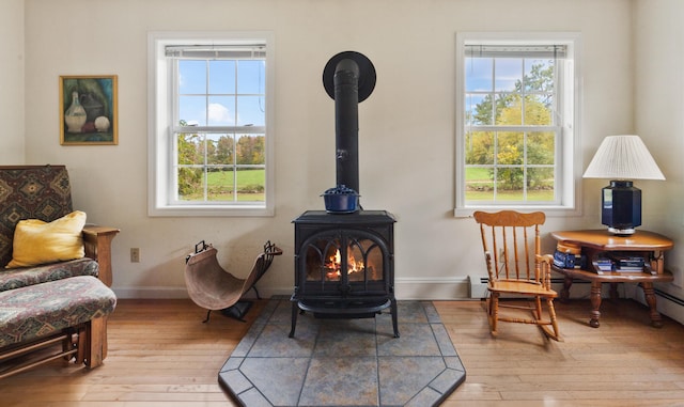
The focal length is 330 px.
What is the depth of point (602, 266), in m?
2.305
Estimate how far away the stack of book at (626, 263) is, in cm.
230.9
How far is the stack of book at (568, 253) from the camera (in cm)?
240.6
